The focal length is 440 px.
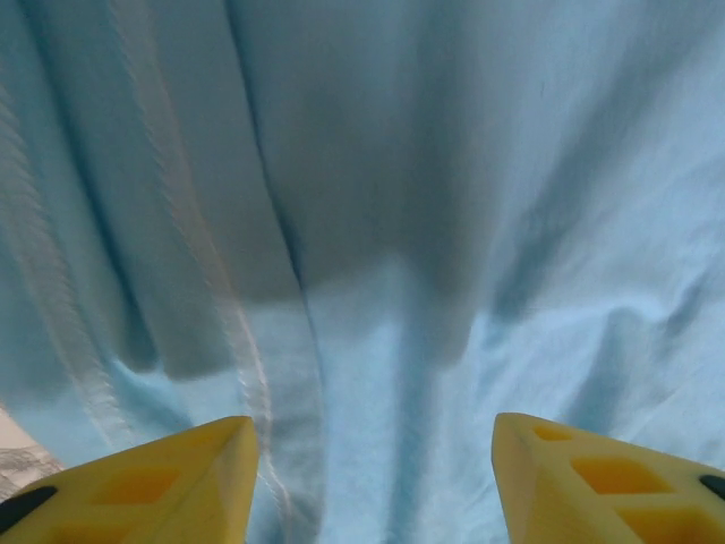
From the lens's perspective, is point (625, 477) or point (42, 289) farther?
point (42, 289)

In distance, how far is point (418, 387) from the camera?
0.404 ft

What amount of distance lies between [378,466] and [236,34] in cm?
12.0

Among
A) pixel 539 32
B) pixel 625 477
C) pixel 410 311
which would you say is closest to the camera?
pixel 625 477

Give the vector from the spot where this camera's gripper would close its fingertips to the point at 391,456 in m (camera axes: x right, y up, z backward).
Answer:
(0.006, -0.021, -0.039)

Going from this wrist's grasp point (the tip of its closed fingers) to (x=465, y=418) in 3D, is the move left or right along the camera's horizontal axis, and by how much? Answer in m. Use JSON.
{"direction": "right", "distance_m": 0.027}

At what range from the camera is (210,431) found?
8.2 centimetres

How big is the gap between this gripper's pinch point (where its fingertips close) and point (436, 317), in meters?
0.035

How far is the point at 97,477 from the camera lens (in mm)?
66

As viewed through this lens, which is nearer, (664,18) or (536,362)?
(664,18)

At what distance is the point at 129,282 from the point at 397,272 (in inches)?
2.50

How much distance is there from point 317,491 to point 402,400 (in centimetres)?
4.2

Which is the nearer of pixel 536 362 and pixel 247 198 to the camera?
pixel 247 198

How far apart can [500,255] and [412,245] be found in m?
0.022

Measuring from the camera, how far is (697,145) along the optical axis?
103 millimetres

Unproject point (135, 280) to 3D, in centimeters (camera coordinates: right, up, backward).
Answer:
(-5.4, -0.2, -10.3)

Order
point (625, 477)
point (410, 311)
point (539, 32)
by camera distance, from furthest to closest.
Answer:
point (410, 311)
point (539, 32)
point (625, 477)

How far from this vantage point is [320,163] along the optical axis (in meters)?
0.097

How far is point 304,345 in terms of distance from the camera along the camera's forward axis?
0.375ft

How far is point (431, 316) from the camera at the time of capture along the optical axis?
115mm

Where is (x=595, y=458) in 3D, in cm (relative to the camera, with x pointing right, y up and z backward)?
(3.7, -3.0, -7.0)

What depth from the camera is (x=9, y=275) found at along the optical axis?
0.327 ft

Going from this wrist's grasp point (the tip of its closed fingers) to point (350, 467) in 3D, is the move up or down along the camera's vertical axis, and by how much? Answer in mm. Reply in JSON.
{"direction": "down", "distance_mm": 24}

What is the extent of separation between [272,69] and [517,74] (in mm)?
51

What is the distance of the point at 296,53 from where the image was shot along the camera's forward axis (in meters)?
0.088

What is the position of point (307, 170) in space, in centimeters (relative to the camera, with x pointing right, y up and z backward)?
(-1.3, 2.2, -9.7)
